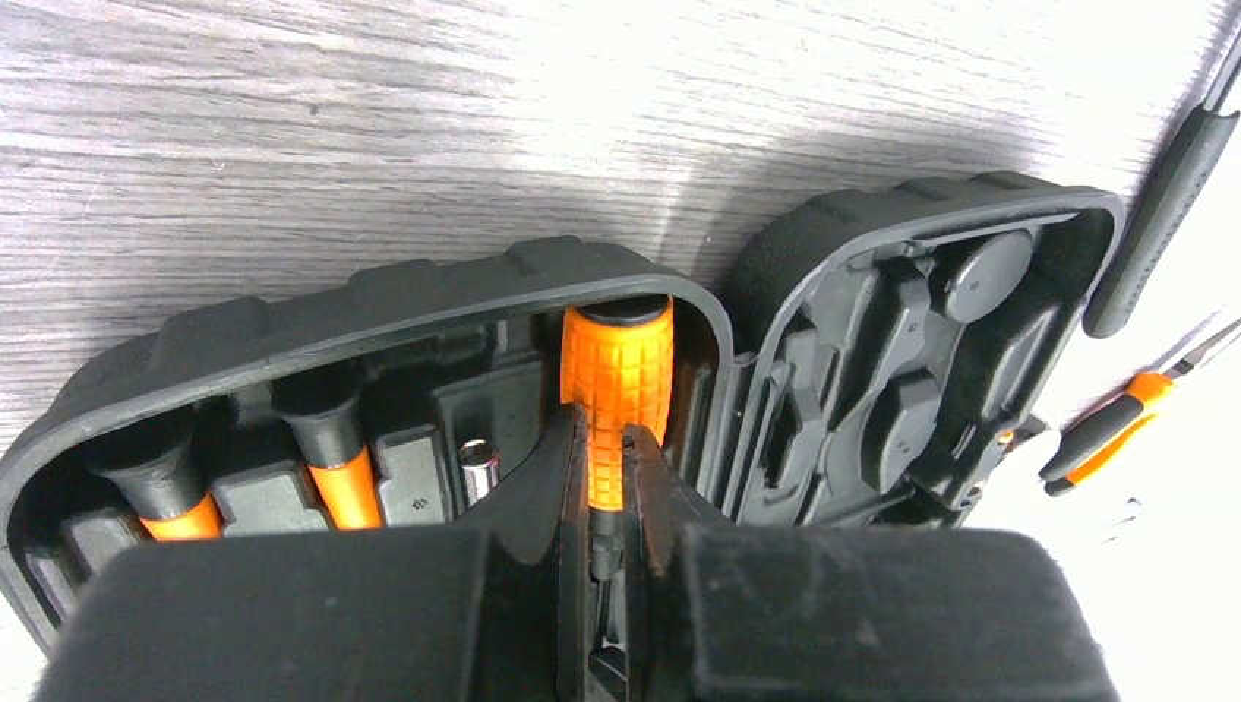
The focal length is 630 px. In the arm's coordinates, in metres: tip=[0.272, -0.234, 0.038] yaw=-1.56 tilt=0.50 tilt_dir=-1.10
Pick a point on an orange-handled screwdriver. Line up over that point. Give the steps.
Orange-handled screwdriver: pixel (618, 367)
Going straight down, the gripper lands at: (558, 358)
Error right in the picture ≈ 0.001 m
Error up in the picture ≈ 0.020 m
Picture right, in the arm's axes = (cos(yaw), sin(yaw)) = (cos(-1.56), sin(-1.56)) = (0.011, -1.000)
Picture up, in the arm's axes = (-sin(yaw), cos(yaw)) = (1.000, 0.011)
Move = error right · picture right + error up · picture up = 0.001 · (0.011, -1.000) + 0.020 · (1.000, 0.011) = (0.020, -0.001) m
Target = tip + move = (0.272, -0.234) + (0.020, -0.001) = (0.292, -0.235) m
Distance to move = √(0.020² + (-0.001)²) = 0.02002 m
Lined up to begin with (within 0.02 m)? 0.02002 ≥ 0.02, so no
